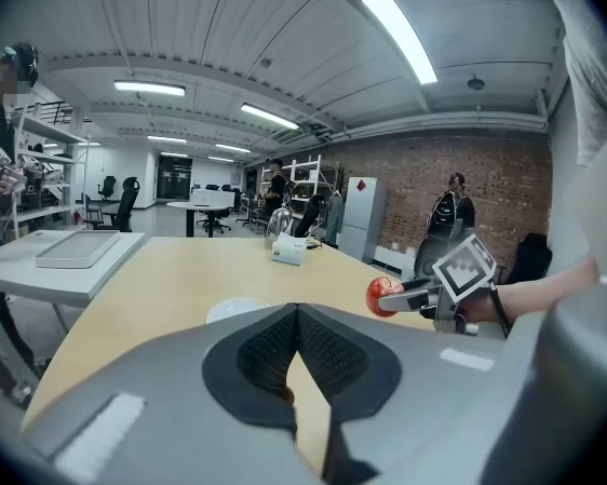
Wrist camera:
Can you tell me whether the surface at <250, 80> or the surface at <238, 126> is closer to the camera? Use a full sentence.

Depth-wise, of the surface at <250, 80> and the surface at <238, 126>, the nearer is the surface at <250, 80>.

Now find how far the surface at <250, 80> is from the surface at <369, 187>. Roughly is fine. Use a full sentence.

The straight-line distance between the surface at <369, 187> and the surface at <250, 80> is 259 centimeters.

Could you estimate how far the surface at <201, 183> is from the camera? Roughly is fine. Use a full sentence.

From where the picture was taken, the surface at <201, 183> is about 454 centimeters away.

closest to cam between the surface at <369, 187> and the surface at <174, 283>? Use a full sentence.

In the depth comparison of the surface at <369, 187> and the surface at <174, 283>, the closer one is the surface at <174, 283>.

